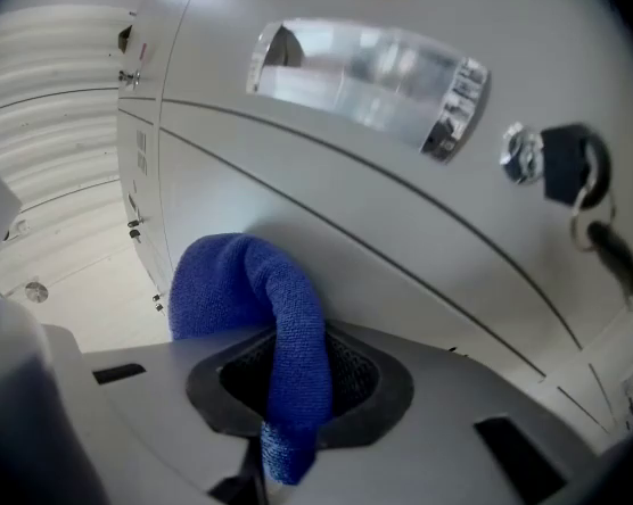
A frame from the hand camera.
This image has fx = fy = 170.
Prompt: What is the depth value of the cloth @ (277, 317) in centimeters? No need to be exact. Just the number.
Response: 9

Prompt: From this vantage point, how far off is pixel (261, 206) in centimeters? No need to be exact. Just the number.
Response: 10

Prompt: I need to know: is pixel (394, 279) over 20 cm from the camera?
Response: nope

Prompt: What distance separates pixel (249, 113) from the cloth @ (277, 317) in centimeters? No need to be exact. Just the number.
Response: 12

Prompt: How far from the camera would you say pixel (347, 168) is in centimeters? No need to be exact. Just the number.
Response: 7

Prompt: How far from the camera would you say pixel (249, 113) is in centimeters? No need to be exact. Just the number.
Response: 7

